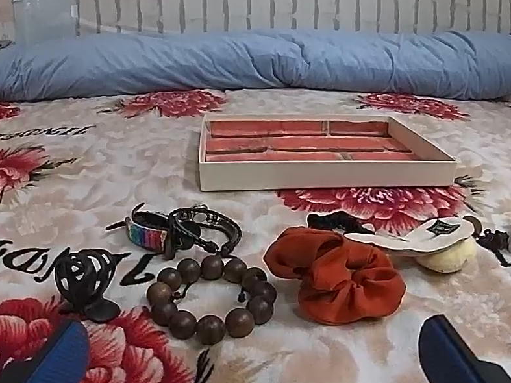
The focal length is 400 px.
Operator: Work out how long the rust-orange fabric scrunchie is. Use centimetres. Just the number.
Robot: 10.3
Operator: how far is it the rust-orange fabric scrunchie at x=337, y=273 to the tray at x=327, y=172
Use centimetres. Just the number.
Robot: 22.0
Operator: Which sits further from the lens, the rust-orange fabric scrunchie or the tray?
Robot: tray
